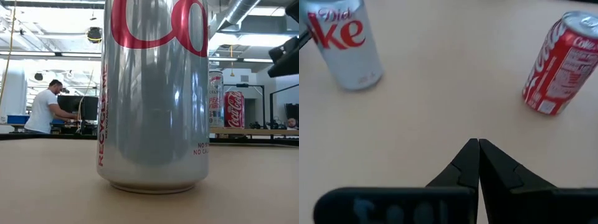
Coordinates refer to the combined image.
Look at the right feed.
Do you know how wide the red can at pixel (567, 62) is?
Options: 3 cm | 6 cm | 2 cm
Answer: 6 cm
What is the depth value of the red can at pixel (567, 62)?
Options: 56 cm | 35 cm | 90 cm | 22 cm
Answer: 22 cm
